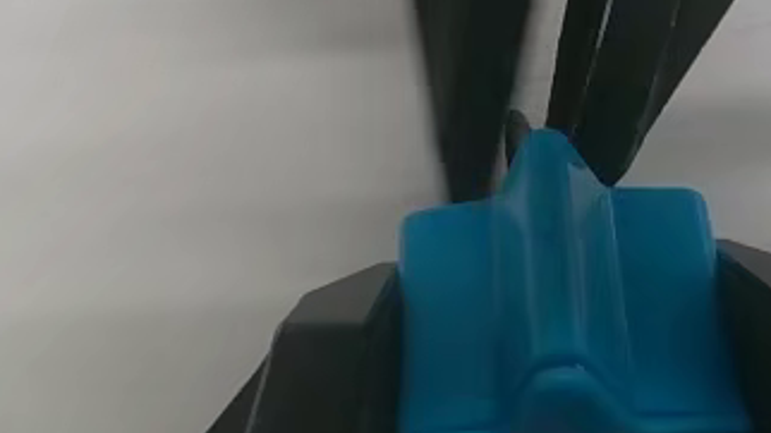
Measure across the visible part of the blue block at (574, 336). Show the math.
Real size ≈ 2.8 cm
Opposite edges: (402, 342), (725, 331)
Size in pixels = √((725 − 402)² + (342 − 331)²) = 323 px
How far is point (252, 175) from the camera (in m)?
0.13
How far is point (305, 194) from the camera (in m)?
0.13
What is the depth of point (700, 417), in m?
0.08
